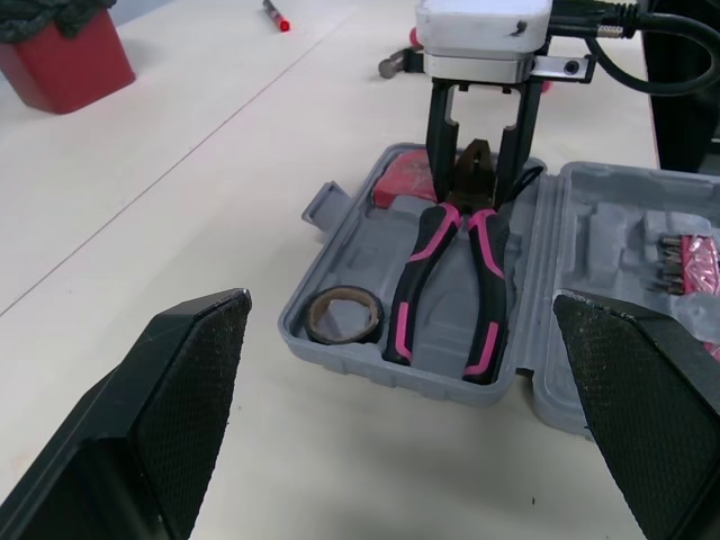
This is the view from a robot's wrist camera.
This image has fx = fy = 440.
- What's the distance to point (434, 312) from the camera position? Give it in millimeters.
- Close to 238 mm.
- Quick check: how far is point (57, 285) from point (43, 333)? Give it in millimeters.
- Close to 41 mm.
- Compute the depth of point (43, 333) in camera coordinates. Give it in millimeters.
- I'd say 259 mm.
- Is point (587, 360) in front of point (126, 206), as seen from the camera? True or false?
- true
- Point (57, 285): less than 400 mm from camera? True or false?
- true
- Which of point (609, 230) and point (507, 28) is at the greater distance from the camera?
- The farther one is point (609, 230).
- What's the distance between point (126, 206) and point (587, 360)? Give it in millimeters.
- My estimate is 352 mm.
